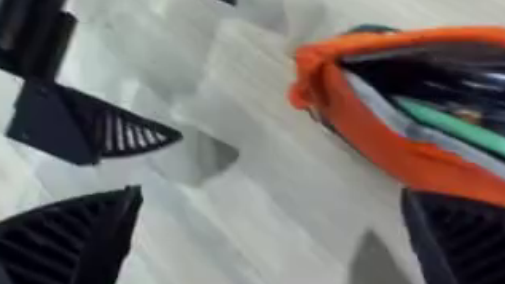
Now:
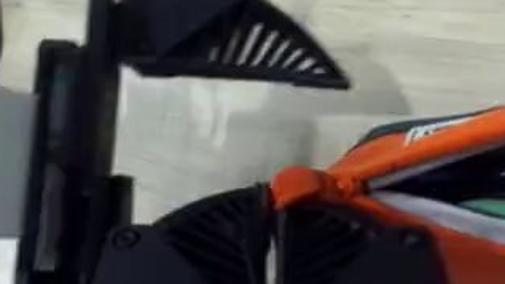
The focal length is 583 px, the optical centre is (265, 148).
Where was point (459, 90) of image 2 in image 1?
[434, 18]
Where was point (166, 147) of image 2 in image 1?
out of view
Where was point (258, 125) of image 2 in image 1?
out of view
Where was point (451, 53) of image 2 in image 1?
out of view
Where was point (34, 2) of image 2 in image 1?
out of view
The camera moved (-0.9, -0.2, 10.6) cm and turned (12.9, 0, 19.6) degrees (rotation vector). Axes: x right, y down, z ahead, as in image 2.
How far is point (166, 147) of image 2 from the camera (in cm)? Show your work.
In image 1: out of view, so can't triangulate
Estimated depth ~ 41.2 cm
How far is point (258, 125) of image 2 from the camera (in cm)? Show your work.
In image 1: out of view, so can't triangulate
Estimated depth ~ 37.5 cm
